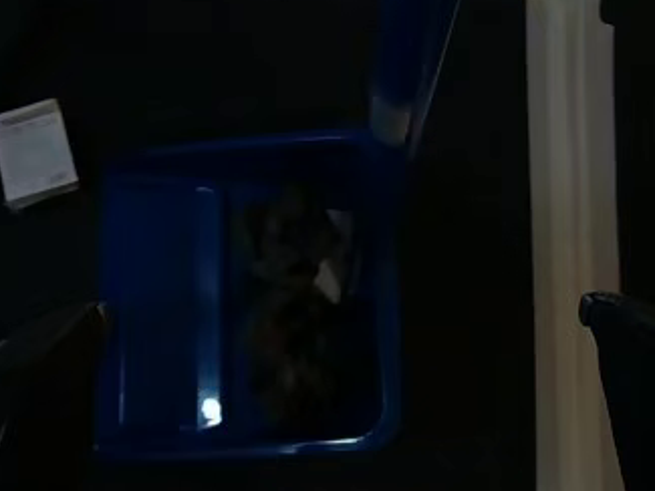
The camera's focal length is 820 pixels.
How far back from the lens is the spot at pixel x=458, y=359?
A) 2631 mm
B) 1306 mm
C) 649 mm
C
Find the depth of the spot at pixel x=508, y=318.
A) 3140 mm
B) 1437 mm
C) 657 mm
C
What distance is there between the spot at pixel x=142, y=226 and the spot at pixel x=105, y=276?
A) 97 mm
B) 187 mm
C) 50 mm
C
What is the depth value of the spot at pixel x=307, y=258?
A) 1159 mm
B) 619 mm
B
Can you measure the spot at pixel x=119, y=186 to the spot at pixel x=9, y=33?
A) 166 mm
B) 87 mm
A
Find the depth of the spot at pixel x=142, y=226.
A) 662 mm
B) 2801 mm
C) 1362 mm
A
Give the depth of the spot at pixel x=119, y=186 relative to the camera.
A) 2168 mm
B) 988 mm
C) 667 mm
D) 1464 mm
C
